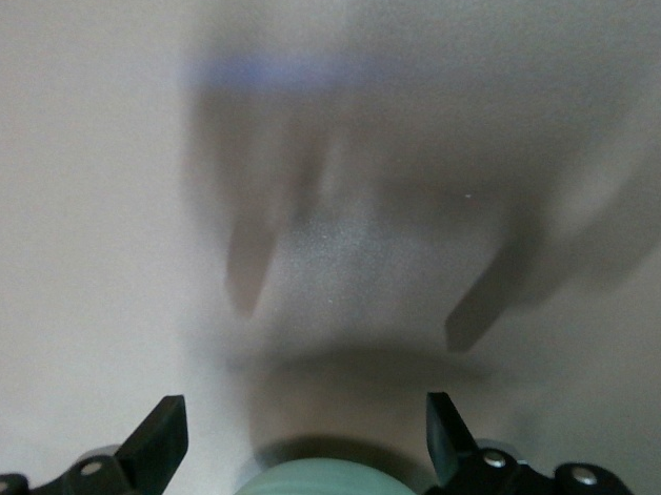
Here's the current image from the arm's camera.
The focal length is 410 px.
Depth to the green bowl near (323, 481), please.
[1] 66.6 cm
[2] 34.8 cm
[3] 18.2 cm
[3]
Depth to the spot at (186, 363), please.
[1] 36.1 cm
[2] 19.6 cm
[2]
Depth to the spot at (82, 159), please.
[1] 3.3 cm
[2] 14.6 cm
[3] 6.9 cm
[2]
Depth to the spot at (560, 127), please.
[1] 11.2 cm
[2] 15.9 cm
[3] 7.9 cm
[1]
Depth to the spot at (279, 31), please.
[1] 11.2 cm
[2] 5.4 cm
[1]
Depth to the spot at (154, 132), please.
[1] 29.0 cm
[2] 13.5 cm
[2]
